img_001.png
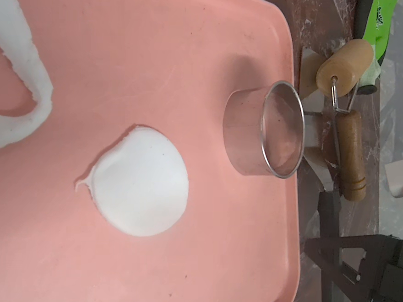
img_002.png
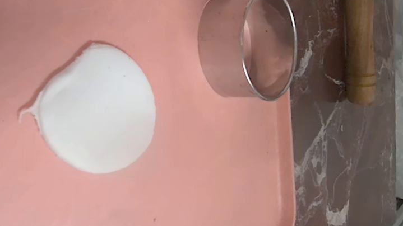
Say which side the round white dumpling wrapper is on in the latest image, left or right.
left
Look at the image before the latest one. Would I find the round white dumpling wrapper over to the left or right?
left
